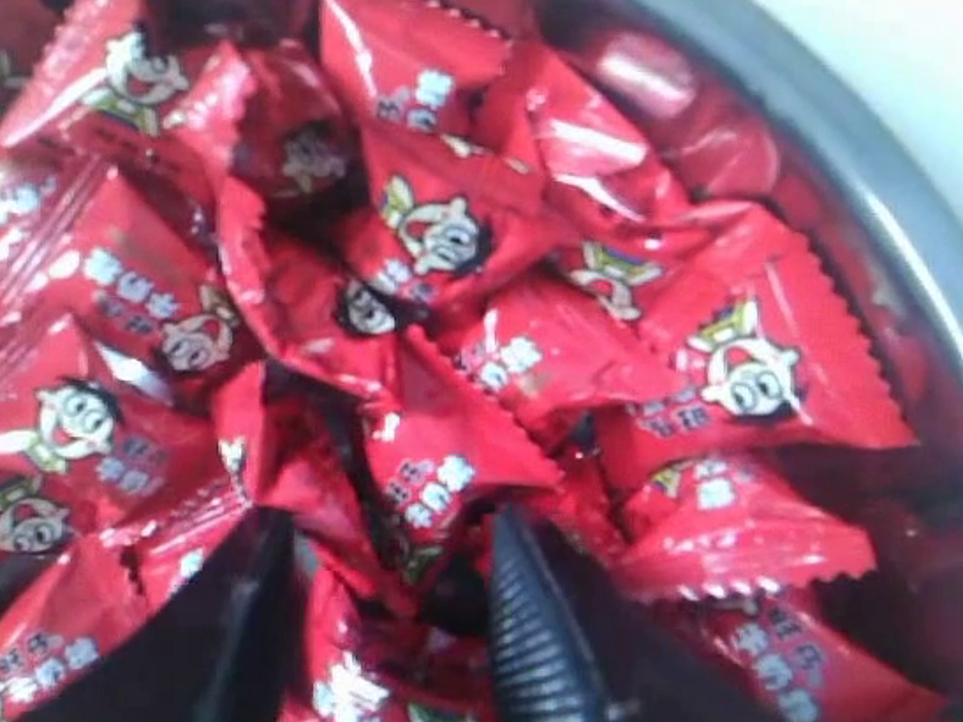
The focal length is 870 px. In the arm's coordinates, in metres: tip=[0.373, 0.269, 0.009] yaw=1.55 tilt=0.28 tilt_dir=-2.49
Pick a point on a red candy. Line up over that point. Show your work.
Red candy: at (80, 610)
Spot straight below the gripper: (405, 536)
Gap right in the image: about -0.055 m
Gap up in the image: about -0.018 m
Image right, in the arm's axes = (cos(yaw), sin(yaw)) = (cos(1.55), sin(1.55)) = (0.021, 1.000)
Image up, in the arm's axes = (-sin(yaw), cos(yaw)) = (-1.000, 0.021)
Move = gap right * image right + gap up * image up = -0.055 * (0.021, 1.000) + (-0.018) * (-1.000, 0.021) = (0.017, -0.055) m
New position = tip + move = (0.373, 0.269) + (0.017, -0.055) = (0.390, 0.214) m
Length of the move = sqrt(0.017^2 + (-0.055)^2) = 0.058 m
Lined up already (within 0.02 m)? 0.058 >= 0.02, so no
